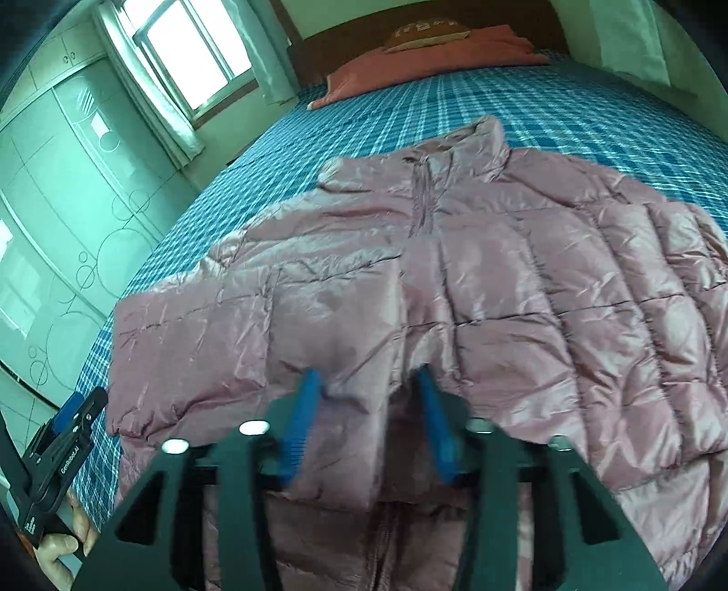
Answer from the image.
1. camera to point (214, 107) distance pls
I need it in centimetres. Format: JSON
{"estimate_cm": 144.8}
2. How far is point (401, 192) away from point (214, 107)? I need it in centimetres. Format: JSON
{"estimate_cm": 214.9}
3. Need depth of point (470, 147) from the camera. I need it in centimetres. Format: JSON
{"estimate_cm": 23.9}
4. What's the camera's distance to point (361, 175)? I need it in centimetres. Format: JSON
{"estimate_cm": 27.9}
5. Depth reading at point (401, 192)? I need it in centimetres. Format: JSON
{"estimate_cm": 24.7}
